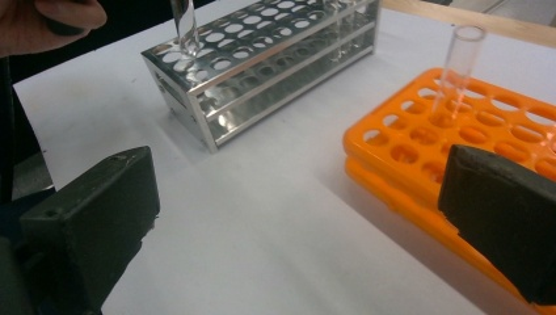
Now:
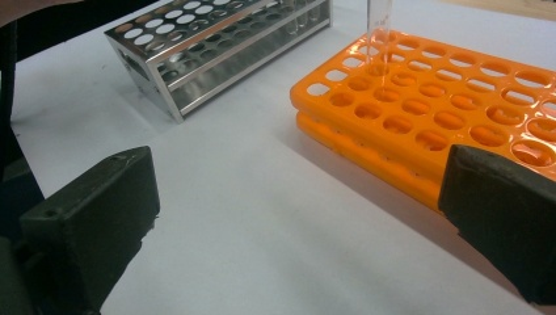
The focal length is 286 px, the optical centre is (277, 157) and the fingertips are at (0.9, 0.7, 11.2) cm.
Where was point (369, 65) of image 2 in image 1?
[432, 113]
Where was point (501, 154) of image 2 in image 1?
out of view
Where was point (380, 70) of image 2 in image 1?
[446, 120]
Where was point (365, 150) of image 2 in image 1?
[425, 211]
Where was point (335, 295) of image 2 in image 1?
out of view
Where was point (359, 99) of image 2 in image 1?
[425, 155]
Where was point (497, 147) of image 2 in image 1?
out of view
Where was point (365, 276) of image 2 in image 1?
out of view
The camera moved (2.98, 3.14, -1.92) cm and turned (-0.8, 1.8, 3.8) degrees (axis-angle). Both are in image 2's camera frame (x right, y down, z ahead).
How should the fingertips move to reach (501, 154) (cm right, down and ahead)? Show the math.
In image 1: out of view, so can't triangulate
Estimated depth ~ 15.6 cm
Right of the camera ~ 12.4 cm
Down from the camera ~ -0.2 cm
Offset = (right, down, depth) - fingertips = (12.4, -0.2, 15.6) - (0.9, 0.7, 11.2) = (11.5, -0.9, 4.4) cm
Between the fingers? no
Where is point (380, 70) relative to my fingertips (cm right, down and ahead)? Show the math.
In image 1: (446, 120)
Lens distortion: small
With the camera's turn undone = (446, 120) rotated by (0.8, -1.8, -3.8) degrees = (432, 106)
Shift in x = 432 - 380 = 52 px
Pixels from centre = 432 - 277 = 155 px
Depth = (focal length * move right - pixels from centre * move ahead) / shift = (286 * 2.98 - 155 * (-1.92)) / 52 = (852.28 - (-297.6)) / 52 = 1149.88 / 52 = 22.1 cm
Right of the camera = (x - centre x) * depth / focal length = (380 - 277) * 22.1 / 286 = 8.0 cm
Down from the camera = (y - centre y) * depth / focal length = (70 - 157) * 22.1 / 286 = -6.7 cm
Offset = (right, down, depth) - fingertips = (8.0, -6.7, 22.1) - (0.9, 0.7, 11.2) = (7.1, -7.4, 10.9) cm
Between the fingers? no
